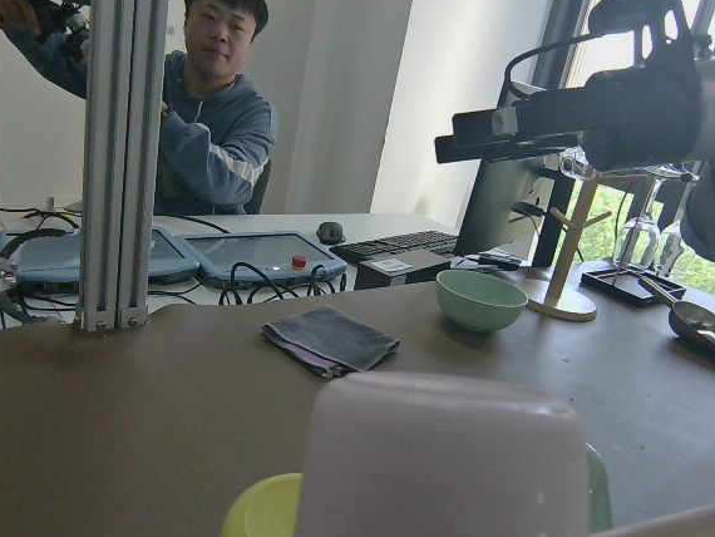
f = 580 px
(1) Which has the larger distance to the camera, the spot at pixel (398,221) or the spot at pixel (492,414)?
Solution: The spot at pixel (398,221)
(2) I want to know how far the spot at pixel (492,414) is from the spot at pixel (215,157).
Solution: 53.3 in
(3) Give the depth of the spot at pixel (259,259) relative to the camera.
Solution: 46.7 in
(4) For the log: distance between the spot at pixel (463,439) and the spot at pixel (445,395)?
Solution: 0.4 in
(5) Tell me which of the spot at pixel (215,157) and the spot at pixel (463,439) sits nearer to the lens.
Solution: The spot at pixel (463,439)
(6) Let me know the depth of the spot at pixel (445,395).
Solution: 3.8 in
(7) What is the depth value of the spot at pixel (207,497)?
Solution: 17.0 in
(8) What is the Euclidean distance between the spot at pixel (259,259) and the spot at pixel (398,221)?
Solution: 29.3 in
